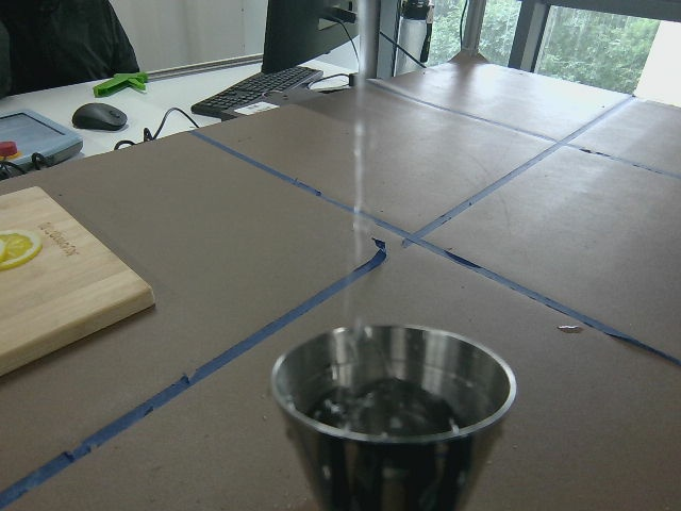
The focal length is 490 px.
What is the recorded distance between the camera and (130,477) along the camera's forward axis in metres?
0.28

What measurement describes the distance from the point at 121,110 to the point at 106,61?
417 millimetres

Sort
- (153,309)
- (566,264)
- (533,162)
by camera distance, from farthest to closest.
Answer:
(533,162) → (566,264) → (153,309)

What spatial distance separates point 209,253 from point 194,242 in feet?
0.09

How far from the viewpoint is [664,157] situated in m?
0.74

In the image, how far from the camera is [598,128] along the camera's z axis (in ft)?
2.73

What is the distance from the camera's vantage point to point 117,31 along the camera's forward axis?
1.40 metres

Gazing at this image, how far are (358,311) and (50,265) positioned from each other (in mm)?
255

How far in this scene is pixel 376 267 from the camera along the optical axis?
1.508 feet

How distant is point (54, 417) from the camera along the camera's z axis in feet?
1.00

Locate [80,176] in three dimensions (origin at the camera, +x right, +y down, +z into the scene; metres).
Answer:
(-0.306, -0.096, 0.580)

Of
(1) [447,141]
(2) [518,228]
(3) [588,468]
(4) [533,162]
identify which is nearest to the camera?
(3) [588,468]

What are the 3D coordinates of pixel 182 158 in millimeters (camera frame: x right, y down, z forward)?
(-205, -130, 641)

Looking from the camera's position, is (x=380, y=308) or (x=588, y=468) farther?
(x=380, y=308)

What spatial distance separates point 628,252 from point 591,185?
0.531 feet

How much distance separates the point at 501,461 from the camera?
0.975 feet

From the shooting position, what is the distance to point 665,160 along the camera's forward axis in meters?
0.73

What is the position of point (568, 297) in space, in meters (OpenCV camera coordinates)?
(0.201, 0.035, 0.436)

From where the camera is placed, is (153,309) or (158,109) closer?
(153,309)

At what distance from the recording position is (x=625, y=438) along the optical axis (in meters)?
0.32

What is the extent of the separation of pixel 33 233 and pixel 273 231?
21.4 centimetres

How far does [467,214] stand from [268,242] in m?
0.23

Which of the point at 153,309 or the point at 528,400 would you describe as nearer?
the point at 528,400
